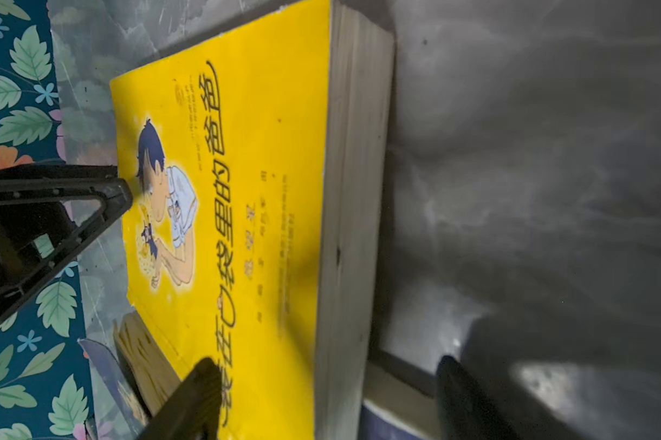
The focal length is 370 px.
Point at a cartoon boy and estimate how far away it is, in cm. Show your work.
Pixel: (167, 187)
Edge pixels: (162, 146), (179, 285)
Span in the image = √((179 − 162)² + (285 − 146)²) = 140 px
Real span ≈ 6.6 cm
Depth = focal length × real span ÷ span in the image = 370 × 6.6 ÷ 140 = 17.4 cm
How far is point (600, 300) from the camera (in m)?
0.08
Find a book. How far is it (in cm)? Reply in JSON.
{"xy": [250, 122], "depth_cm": 11.4}
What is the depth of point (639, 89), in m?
0.07
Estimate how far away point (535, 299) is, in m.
0.09
